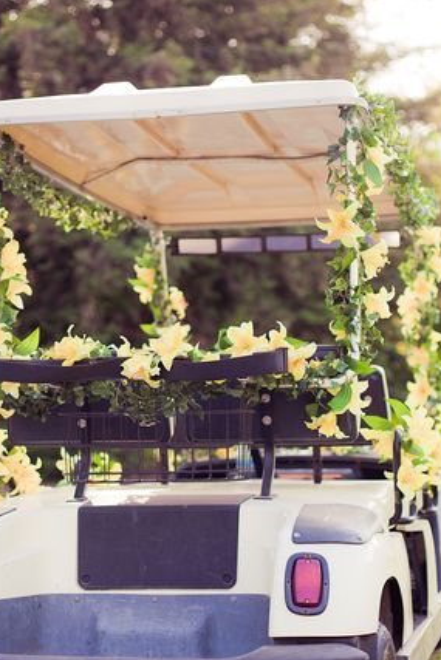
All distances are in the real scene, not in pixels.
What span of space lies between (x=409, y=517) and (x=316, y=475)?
0.48m

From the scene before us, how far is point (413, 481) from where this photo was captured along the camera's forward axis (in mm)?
5891

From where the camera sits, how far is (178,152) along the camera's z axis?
7136 millimetres

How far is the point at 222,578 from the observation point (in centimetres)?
513

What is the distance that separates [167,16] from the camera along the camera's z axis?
24.3 meters

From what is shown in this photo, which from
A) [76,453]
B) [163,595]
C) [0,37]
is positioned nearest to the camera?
[163,595]

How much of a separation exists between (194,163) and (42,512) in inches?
103

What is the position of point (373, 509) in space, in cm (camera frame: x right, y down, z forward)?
(58, 69, 530)

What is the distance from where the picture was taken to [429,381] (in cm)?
792

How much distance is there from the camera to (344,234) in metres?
5.50

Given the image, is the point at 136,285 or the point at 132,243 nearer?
the point at 136,285

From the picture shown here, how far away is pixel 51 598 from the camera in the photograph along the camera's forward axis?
526cm

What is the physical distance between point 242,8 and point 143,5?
2153mm

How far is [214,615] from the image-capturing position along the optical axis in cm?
507

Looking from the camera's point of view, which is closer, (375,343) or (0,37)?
(375,343)

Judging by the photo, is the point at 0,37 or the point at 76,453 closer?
the point at 76,453

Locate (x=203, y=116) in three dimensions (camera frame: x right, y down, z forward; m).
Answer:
(-0.08, -0.95, 6.18)

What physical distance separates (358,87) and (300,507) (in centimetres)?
179

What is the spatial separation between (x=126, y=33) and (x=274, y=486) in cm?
1985

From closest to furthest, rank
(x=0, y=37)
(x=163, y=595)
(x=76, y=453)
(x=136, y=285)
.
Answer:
(x=163, y=595)
(x=76, y=453)
(x=136, y=285)
(x=0, y=37)

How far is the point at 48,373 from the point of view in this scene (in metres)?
5.55

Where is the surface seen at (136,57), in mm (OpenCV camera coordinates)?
(-1358, -4425, 22627)

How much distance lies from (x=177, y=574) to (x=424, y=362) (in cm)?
308
